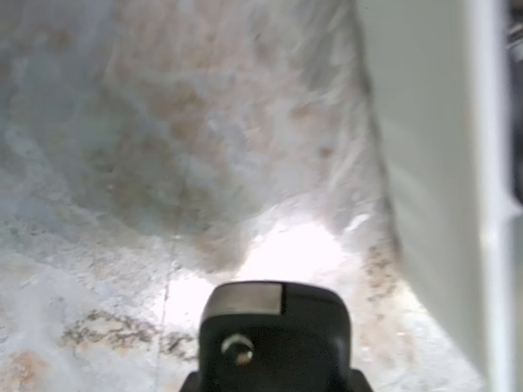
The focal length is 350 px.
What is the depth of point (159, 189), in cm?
11.5
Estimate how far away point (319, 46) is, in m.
0.11
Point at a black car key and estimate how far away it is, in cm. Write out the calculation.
Position in the image: (275, 328)
Endpoints: (202, 387), (346, 387)
Apparent size = 346 - 202 = 144 px
Real size ≈ 3.1 cm
Distance = focal length · real size / apparent size = 350 · 3.1 / 144 = 7.5 cm
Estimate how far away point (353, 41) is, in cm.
11.4
